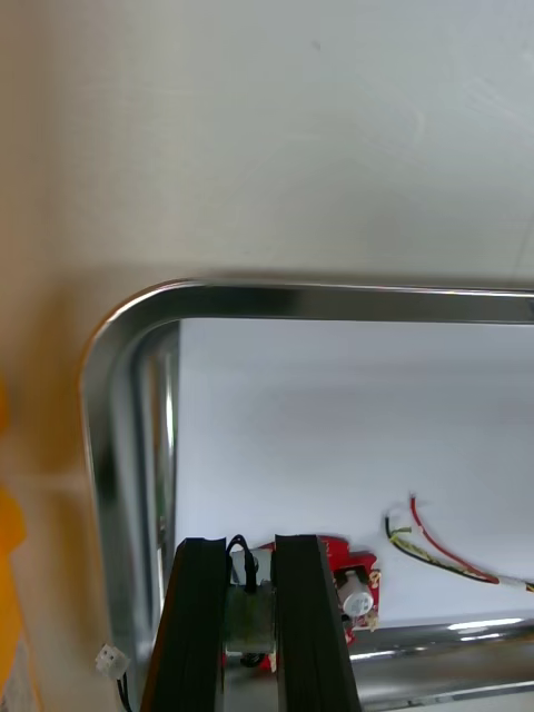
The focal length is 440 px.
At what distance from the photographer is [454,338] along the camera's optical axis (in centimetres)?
18.4

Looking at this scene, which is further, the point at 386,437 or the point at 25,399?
the point at 386,437

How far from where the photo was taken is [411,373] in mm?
188

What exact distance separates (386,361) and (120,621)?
0.164 metres

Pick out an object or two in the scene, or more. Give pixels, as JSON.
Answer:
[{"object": "black cable", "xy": [250, 572]}]

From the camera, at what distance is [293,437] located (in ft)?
0.637

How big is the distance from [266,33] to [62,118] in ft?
0.223

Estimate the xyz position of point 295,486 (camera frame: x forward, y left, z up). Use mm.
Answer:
(207, -18, -67)

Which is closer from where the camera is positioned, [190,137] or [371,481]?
[190,137]

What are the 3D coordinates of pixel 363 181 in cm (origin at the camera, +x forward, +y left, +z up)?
(15.4, -3.8, 5.8)

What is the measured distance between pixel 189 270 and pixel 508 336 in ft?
0.453

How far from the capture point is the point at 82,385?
14.0 cm

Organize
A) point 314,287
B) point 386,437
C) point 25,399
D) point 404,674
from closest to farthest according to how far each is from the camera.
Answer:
point 314,287
point 25,399
point 386,437
point 404,674

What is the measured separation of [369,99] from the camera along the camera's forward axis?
0.143 metres

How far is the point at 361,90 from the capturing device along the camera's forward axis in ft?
0.464

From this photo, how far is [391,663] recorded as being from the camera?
269 mm

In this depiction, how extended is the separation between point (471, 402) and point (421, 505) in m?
0.063

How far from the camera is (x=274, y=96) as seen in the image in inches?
5.48
